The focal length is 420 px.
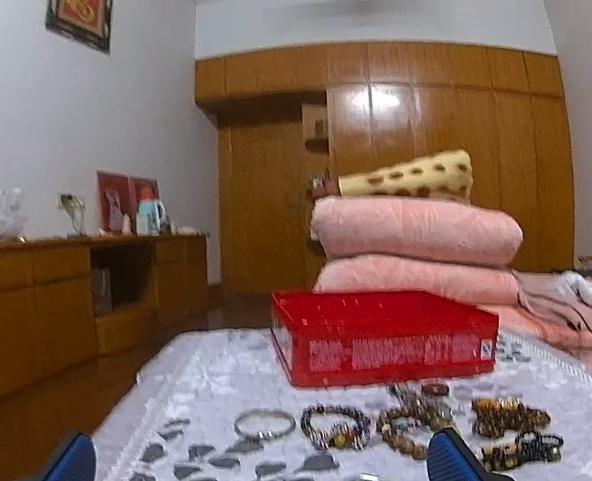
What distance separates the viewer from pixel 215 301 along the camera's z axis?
3764 millimetres

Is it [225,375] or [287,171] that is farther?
[287,171]

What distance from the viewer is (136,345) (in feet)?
6.944

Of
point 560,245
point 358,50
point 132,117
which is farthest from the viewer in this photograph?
point 358,50

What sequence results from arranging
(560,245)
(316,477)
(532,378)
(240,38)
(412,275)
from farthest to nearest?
(240,38), (560,245), (412,275), (532,378), (316,477)

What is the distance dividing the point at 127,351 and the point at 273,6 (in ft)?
11.904

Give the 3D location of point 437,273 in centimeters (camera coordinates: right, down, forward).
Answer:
(42.0, 8.7, 117.9)

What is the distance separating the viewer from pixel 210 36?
3.985 meters

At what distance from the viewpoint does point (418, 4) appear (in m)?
3.559

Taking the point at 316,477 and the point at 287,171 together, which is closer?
the point at 316,477

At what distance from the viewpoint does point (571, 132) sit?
126.11 inches

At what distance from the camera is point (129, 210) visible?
2916 millimetres

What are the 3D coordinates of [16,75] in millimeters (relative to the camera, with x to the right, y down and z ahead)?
(-1513, -1018, 1819)

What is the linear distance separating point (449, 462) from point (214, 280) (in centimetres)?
428.2

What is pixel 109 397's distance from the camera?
1.471 m

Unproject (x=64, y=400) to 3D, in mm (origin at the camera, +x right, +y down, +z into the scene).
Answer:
(-935, 617, 1393)

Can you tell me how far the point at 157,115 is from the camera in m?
3.330

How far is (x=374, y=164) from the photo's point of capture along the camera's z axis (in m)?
3.632

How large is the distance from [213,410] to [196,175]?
3.875 meters

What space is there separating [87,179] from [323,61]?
95.23 inches

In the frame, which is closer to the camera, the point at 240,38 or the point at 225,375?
the point at 225,375

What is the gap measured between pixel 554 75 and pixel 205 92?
3.468 metres

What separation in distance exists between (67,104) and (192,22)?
2.205 m
